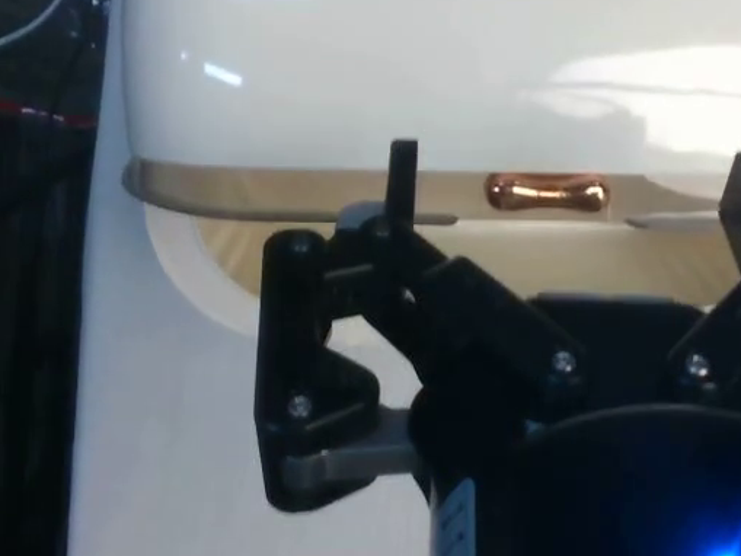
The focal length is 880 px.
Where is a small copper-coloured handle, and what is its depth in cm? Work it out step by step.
Pixel: (510, 192)
Edges: (485, 191), (607, 193)
Apparent span = √((607 − 485)² + (193 − 191)²) = 122 px
Actual span ≈ 4.3 cm
Distance from the camera = focal length × actual span ÷ apparent span = 880 × 4.3 ÷ 122 = 31.0 cm
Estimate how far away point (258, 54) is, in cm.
29.8
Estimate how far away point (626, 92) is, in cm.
30.7
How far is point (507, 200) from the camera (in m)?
0.31
